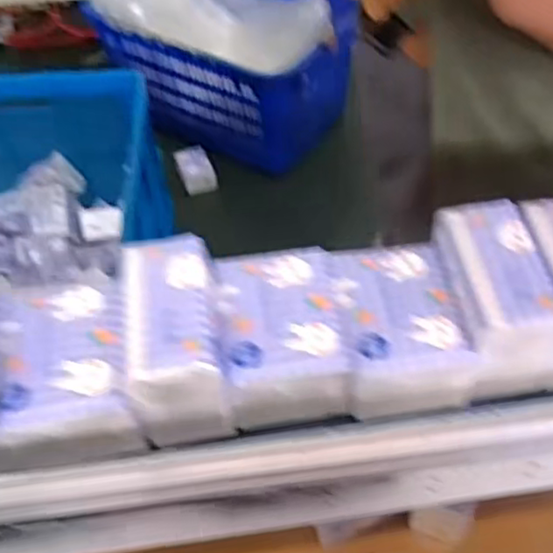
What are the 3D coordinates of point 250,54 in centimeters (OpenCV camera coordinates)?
(-6.8, -68.8, 219.8)

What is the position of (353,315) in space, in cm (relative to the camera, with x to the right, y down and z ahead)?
(5.7, 3.1, 45.4)

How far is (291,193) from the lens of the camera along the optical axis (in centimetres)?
218.0

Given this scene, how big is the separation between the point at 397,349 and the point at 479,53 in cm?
37.6

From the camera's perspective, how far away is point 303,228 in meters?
2.23

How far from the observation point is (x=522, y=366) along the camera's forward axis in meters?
0.44

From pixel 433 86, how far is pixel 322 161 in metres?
1.47

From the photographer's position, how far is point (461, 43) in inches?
25.69

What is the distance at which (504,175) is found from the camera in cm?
72.3

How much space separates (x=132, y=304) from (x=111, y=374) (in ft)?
0.16

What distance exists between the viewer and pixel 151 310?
0.43 m

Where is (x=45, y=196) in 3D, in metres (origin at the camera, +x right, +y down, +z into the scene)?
(-0.512, -0.163, 1.534)

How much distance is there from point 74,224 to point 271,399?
1135mm

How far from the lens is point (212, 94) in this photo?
191.9 centimetres

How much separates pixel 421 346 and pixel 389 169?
44.4cm

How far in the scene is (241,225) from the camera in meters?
2.21

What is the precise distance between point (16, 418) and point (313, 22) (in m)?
1.84

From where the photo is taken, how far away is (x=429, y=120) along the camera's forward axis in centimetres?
70.8
